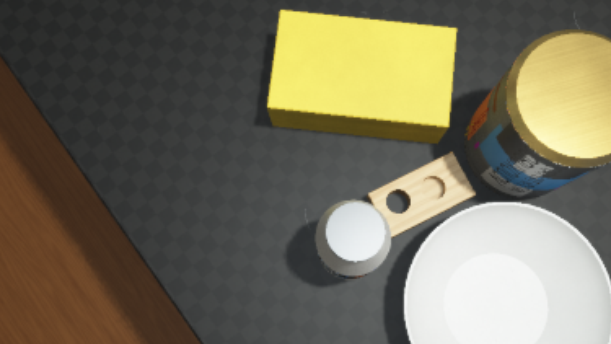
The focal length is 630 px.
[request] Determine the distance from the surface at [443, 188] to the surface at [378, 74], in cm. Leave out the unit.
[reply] 8.7
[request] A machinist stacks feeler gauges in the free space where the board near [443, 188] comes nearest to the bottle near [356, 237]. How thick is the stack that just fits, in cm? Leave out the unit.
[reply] 0.4
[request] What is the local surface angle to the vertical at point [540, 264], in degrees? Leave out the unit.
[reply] 50
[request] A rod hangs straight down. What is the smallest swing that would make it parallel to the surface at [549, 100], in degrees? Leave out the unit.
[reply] 90
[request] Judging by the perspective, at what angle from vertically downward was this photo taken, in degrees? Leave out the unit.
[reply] 12
